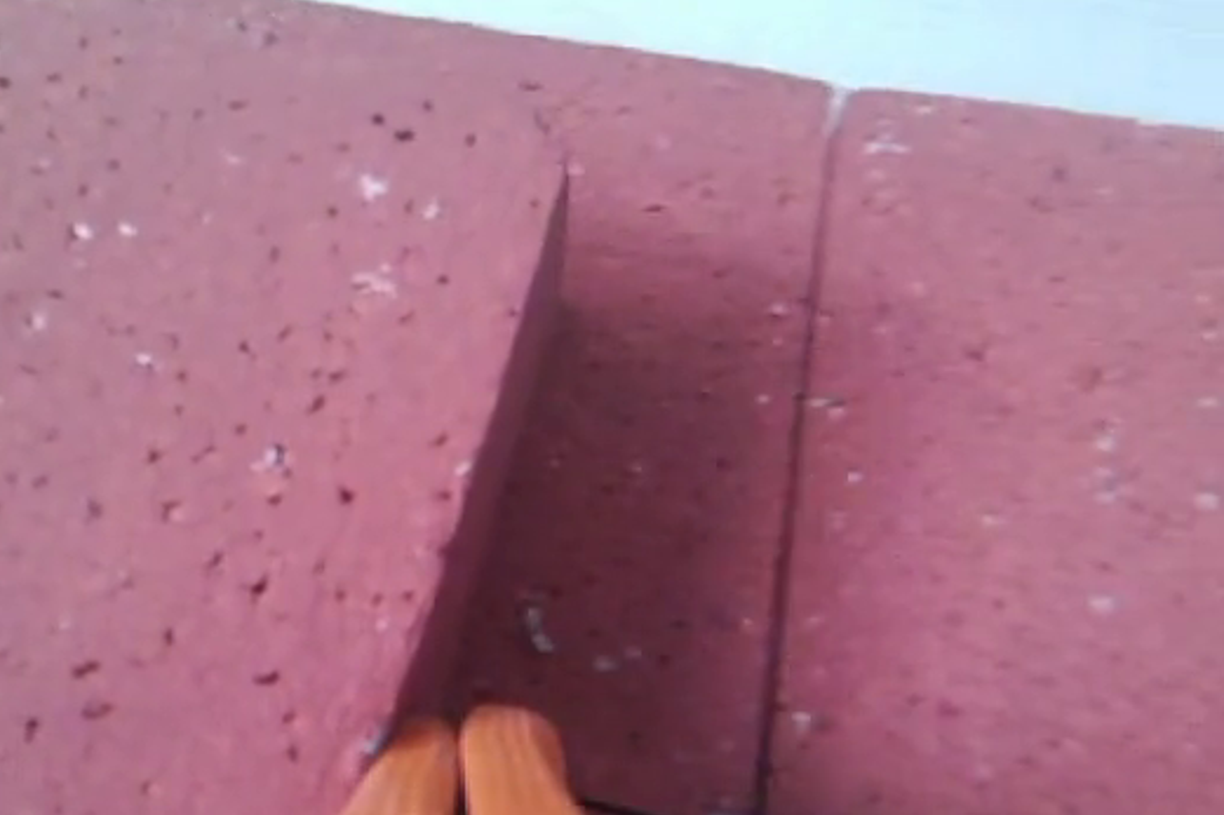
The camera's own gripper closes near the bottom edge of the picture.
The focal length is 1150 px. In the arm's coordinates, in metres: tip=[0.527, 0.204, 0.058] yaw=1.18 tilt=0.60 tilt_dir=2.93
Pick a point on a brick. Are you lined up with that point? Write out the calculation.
Brick: at (1001, 701)
Going straight down, the gripper lands at: (489, 790)
Error right in the picture ~ 0.066 m
Error up in the picture ~ 0.012 m
Picture right, in the arm's axes = (cos(yaw), sin(yaw)) = (cos(1.18), sin(1.18)) = (0.381, 0.925)
Picture up, in the arm's axes = (-sin(yaw), cos(yaw)) = (-0.925, 0.381)
Move = error right * picture right + error up * picture up = 0.066 * (0.381, 0.925) + 0.012 * (-0.925, 0.381) = (0.014, 0.066) m
Goal = tip + move = (0.527, 0.204) + (0.014, 0.066) = (0.541, 0.270) m
Distance to move = sqrt(0.014**2 + 0.066**2) = 0.067 m
Lined up (within 0.02 m)? 0.067 >= 0.02, so no
